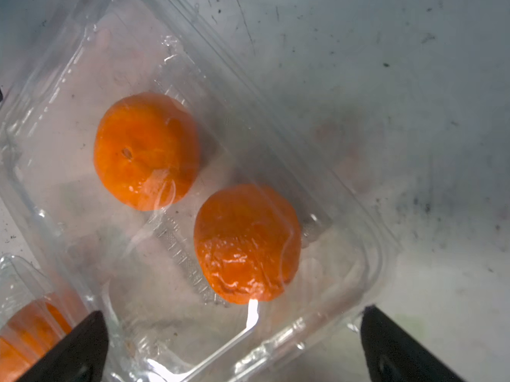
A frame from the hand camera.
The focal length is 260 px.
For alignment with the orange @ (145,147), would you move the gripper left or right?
left
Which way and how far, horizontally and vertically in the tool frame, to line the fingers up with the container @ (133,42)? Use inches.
left: 2.8 inches, up: 3.3 inches
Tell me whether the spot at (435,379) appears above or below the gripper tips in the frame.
below
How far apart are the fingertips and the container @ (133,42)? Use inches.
7.2 inches
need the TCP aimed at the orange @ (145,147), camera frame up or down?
up
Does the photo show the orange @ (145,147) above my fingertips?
yes
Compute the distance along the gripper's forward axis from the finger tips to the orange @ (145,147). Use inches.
2.4 inches
